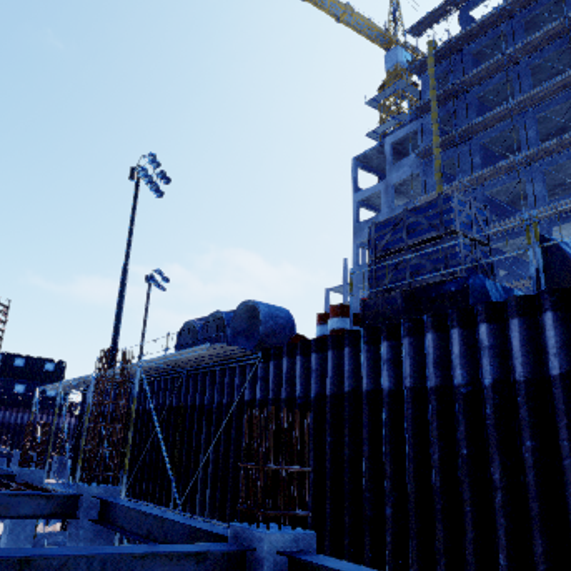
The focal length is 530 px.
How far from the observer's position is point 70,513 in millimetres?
8612

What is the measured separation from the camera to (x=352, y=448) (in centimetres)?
1034

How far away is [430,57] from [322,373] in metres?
37.2

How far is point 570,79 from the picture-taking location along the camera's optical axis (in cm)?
3386

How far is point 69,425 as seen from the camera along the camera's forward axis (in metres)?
45.6

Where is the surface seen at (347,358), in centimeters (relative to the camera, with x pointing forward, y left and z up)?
(1089, -116, -146)

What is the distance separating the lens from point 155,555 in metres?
4.46

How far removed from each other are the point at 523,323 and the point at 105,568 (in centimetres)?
660

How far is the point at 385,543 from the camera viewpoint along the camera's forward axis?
9420 millimetres

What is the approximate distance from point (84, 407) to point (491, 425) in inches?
765

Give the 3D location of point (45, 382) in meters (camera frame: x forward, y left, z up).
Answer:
(49.68, 23.39, -9.33)

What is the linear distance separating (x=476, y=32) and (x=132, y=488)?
3955 centimetres

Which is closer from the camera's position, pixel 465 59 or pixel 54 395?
pixel 465 59

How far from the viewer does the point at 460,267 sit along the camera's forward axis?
971cm

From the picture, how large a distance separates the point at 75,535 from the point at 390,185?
40882mm

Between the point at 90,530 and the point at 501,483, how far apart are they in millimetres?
6342

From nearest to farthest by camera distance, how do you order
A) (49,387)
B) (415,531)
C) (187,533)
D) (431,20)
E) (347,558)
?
(187,533) < (415,531) < (347,558) < (49,387) < (431,20)

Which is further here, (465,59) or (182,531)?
(465,59)

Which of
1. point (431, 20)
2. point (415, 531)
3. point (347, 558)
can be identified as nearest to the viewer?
point (415, 531)

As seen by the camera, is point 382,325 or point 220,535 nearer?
point 220,535

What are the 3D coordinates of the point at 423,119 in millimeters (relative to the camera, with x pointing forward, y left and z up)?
(44201, -10909, 13552)

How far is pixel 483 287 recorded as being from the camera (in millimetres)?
10244

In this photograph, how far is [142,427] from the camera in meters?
18.0
